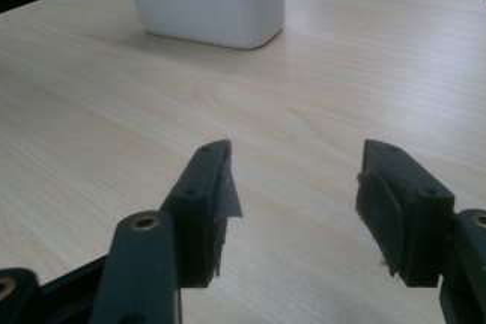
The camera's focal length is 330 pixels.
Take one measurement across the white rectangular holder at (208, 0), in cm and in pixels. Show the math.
Physical size: about 13.7 cm
Edge pixels: (136, 6), (283, 6)
Size in pixels = 283 - 136 = 147 px
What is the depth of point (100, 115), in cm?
23.4
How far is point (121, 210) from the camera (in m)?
0.17
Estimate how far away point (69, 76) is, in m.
0.28
